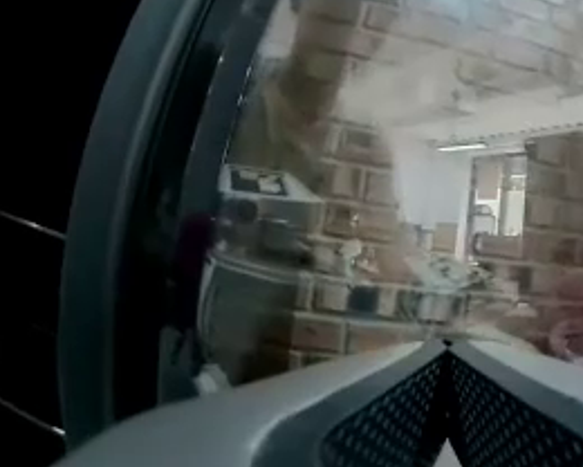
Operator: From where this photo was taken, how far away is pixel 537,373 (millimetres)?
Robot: About 70 mm.
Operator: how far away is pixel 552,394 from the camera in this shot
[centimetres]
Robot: That's 5.9 cm.
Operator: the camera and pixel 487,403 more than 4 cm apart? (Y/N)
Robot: Y
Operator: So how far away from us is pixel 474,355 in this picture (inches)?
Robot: Estimated at 3.6 in.
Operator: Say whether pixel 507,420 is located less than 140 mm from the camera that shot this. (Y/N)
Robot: Y
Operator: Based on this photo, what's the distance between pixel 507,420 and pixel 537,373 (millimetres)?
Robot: It comes to 15 mm.
